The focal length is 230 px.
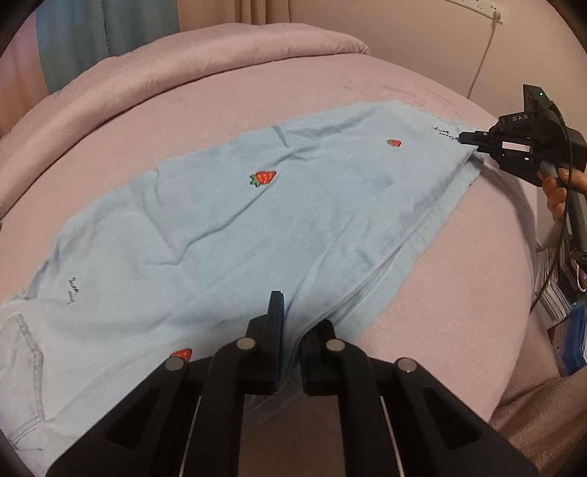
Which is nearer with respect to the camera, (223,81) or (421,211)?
(421,211)

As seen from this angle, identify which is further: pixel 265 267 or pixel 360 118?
pixel 360 118

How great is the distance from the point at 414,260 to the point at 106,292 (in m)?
0.21

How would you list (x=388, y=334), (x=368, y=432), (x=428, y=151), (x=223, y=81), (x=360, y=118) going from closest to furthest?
(x=368, y=432)
(x=388, y=334)
(x=428, y=151)
(x=360, y=118)
(x=223, y=81)

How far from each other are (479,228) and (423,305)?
0.11 metres

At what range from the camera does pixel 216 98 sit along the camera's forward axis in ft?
0.99

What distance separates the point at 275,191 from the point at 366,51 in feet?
2.59

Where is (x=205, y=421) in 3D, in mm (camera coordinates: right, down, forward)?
(-21, 43, 39)

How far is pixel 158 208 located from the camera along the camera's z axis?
0.16 metres

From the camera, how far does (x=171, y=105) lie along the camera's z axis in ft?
0.98

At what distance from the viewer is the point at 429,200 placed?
15.8 cm

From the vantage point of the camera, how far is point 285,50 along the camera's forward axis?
446 millimetres

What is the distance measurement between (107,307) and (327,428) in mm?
146

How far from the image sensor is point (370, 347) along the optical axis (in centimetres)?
10.6

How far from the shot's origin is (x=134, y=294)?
11.6 centimetres

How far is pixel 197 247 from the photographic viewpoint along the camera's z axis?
138mm

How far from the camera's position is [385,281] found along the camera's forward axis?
12.5cm

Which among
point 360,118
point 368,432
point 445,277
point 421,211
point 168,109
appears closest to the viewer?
point 368,432

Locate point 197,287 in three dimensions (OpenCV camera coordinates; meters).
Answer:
(-0.055, 0.028, 0.122)

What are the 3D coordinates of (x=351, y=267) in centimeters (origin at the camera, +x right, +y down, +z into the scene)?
(3.2, 1.6, 12.4)

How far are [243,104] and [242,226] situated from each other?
0.743 ft

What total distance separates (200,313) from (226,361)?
0.06 meters

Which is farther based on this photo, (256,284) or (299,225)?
(299,225)
